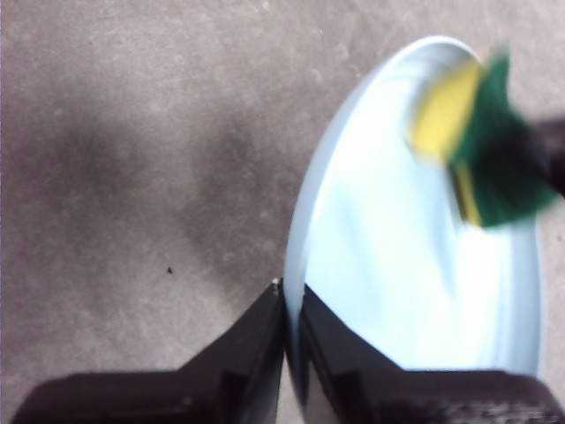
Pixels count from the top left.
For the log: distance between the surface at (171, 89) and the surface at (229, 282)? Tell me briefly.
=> Somewhere around 12.5 cm.
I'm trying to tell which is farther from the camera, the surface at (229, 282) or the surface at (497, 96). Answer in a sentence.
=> The farther one is the surface at (229, 282).
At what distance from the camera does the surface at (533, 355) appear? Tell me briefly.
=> 21.8 cm, roughly.
